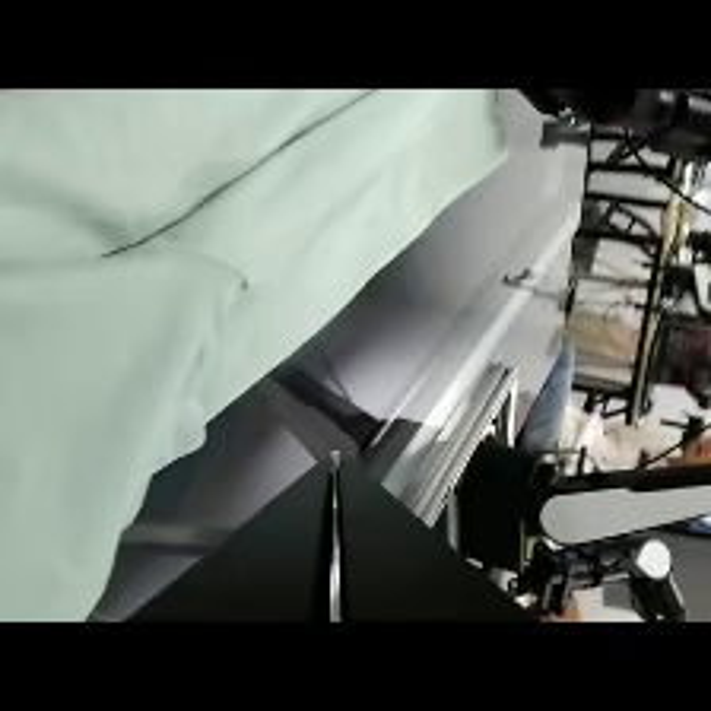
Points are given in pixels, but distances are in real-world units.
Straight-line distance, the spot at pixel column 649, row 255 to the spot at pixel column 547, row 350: 1.684 m.
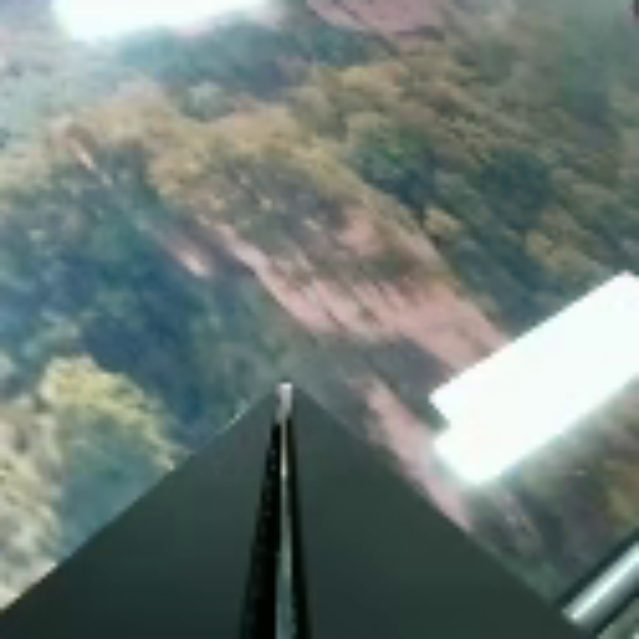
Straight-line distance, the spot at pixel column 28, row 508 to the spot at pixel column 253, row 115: 0.231 m.
